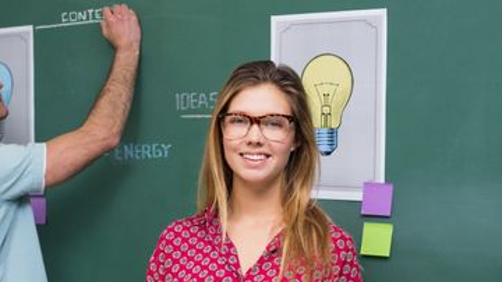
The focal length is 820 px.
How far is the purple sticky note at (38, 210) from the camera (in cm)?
241.6
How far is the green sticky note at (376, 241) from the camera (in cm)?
182.8
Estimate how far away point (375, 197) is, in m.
1.82
